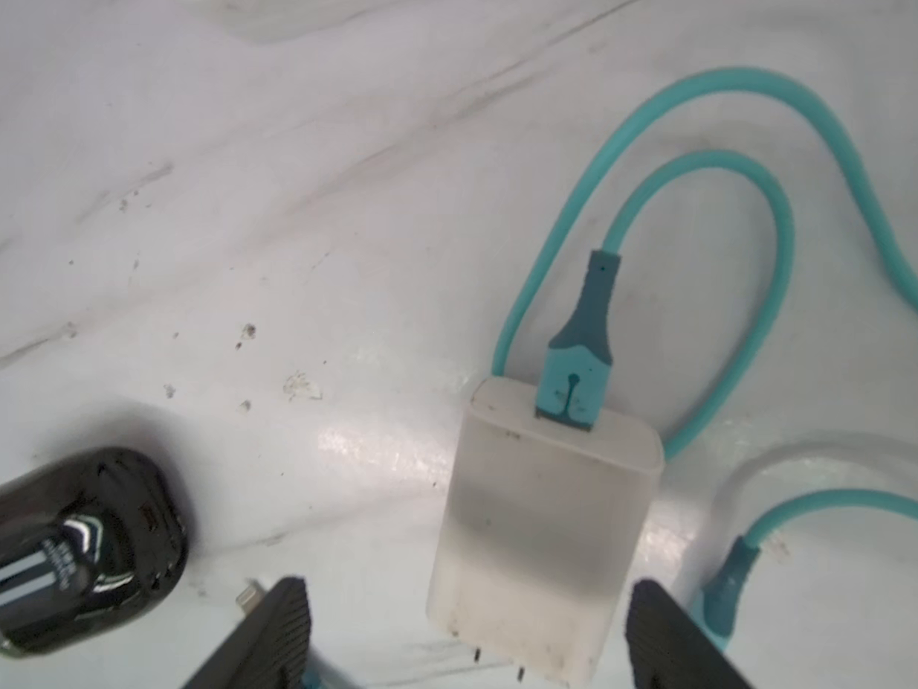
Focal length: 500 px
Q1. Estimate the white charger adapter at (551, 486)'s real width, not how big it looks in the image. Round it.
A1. roughly 4 cm

